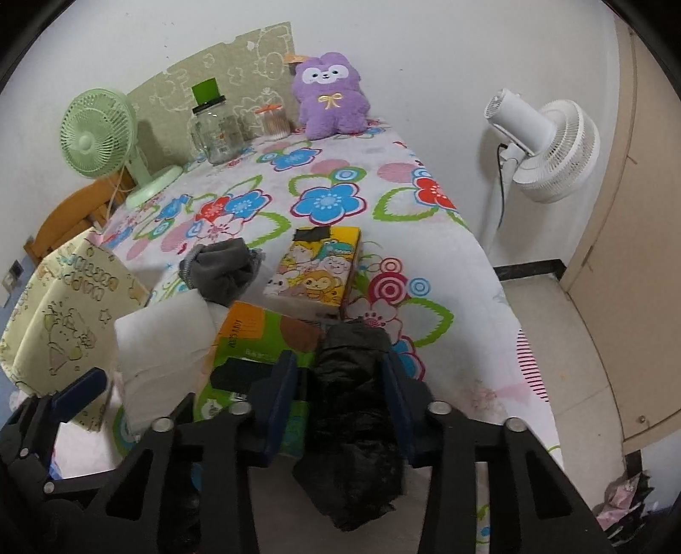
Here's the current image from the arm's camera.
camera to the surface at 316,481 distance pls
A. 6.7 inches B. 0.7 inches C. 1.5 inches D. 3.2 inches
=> D. 3.2 inches
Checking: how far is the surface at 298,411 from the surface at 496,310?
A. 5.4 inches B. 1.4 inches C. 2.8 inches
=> A. 5.4 inches
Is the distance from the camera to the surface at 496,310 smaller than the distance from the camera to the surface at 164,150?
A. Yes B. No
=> A. Yes
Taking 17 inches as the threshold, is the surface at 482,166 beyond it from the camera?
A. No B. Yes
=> B. Yes
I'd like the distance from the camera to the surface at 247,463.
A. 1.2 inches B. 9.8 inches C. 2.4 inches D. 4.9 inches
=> C. 2.4 inches
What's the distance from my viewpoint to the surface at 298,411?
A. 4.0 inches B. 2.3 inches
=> A. 4.0 inches
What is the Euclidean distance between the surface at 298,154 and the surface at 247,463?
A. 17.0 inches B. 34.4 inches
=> A. 17.0 inches
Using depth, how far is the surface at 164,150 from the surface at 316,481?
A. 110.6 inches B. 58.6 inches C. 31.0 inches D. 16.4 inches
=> C. 31.0 inches
